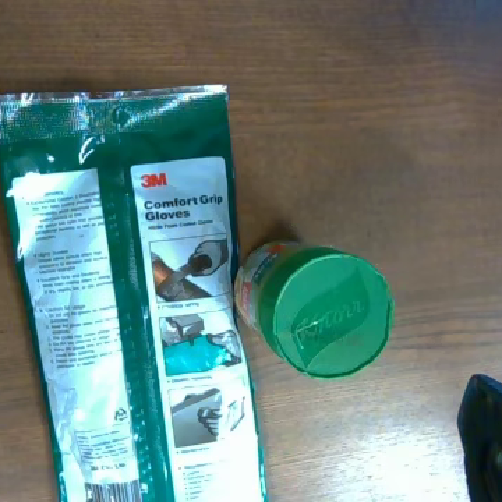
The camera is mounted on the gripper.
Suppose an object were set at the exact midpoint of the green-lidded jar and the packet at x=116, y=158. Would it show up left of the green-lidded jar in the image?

yes

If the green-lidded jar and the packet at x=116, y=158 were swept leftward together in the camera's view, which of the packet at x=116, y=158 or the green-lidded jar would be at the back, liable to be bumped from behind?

the green-lidded jar

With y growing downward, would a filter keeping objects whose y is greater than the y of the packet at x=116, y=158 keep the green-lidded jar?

yes

